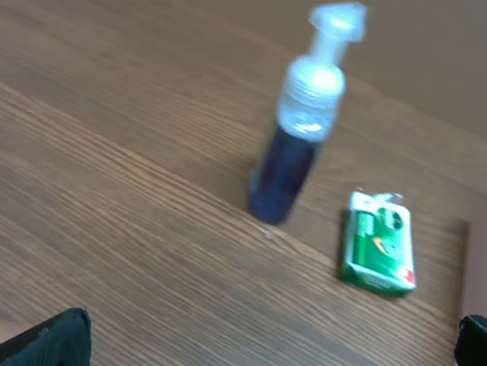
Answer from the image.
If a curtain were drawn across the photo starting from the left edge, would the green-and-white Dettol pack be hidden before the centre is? No
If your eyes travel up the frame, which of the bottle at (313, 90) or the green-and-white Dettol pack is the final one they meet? The bottle
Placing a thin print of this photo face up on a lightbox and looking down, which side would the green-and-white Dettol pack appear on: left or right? Right
